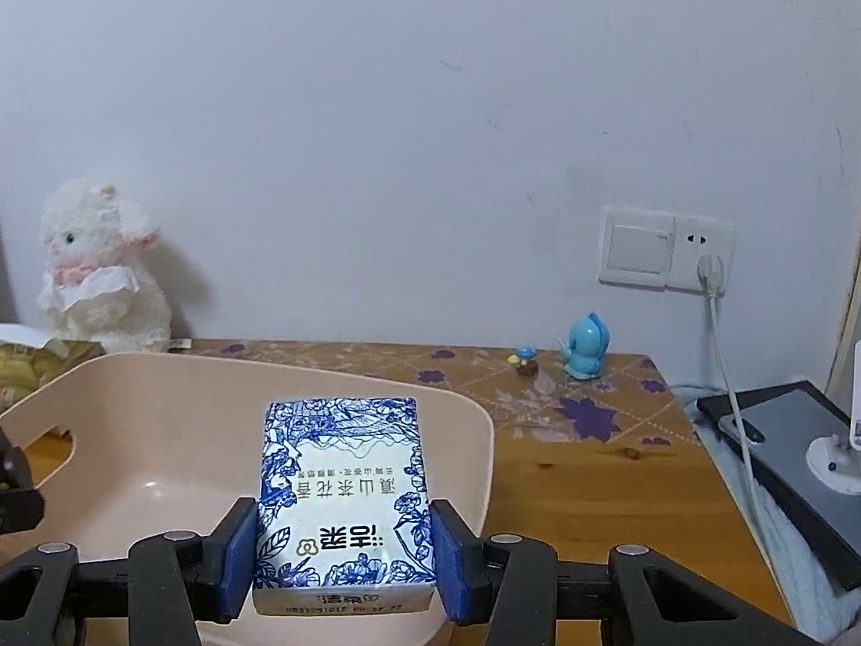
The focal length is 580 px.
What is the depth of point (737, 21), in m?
0.437
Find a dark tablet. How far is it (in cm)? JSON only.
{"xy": [810, 457], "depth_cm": 47.6}
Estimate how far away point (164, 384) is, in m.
0.413
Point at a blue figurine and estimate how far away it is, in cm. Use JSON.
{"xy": [587, 346], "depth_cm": 57.2}
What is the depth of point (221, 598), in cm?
9.7
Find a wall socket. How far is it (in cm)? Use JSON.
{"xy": [668, 249], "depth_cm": 58.0}
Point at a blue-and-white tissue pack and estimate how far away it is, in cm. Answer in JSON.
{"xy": [345, 496], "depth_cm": 13.6}
